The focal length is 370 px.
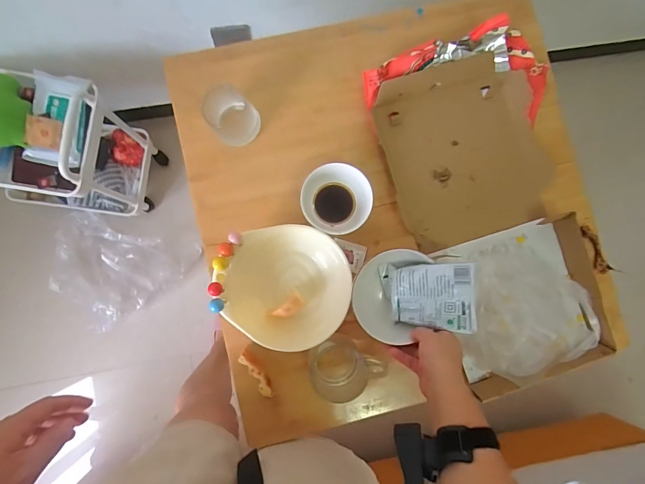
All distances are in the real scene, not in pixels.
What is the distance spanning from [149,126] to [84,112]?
33.5 centimetres

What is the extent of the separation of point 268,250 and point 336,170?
16.6 centimetres

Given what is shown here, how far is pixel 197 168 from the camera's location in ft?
2.06

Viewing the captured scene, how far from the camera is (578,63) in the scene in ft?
5.53

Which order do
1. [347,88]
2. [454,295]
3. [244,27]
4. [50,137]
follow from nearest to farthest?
[454,295], [347,88], [50,137], [244,27]

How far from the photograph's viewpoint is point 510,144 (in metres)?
0.65

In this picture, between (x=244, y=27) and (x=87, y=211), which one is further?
(x=87, y=211)

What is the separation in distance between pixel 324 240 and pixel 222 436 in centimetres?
35.3

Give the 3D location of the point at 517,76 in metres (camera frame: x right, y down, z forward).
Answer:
(0.338, -0.288, 0.644)

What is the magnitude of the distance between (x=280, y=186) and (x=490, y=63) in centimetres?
41.9

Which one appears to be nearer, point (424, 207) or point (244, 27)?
point (424, 207)

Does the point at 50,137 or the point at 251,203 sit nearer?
the point at 251,203

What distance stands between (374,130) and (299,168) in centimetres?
14.4

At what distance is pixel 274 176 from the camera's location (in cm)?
63.3

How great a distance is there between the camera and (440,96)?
642 millimetres

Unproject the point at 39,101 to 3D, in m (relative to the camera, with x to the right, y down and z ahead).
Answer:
(-0.605, -0.299, 0.781)

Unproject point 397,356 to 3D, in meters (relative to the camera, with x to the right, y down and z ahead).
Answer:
(0.107, 0.163, 0.524)

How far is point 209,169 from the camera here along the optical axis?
62.9cm

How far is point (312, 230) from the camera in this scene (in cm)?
57.2

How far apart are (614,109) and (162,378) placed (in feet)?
7.24

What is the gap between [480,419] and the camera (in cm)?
38.8

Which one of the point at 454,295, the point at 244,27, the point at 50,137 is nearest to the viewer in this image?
the point at 454,295

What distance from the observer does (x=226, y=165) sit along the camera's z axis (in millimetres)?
629
